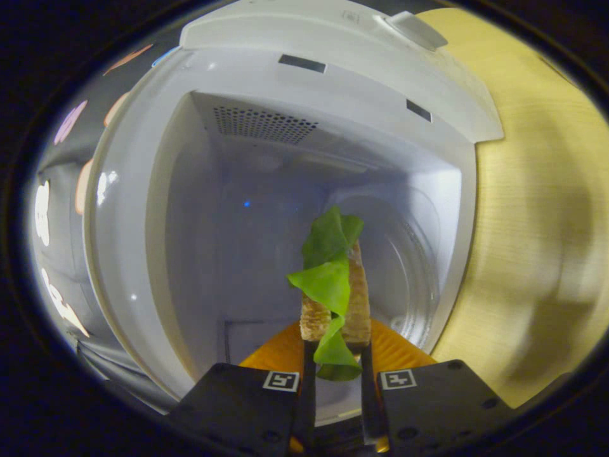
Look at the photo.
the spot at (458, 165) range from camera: 11.5 centimeters
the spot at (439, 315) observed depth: 13.4 centimeters
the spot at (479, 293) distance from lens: 11.8 centimeters
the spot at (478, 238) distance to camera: 13.2 centimeters
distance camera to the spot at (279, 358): 8.2 centimeters
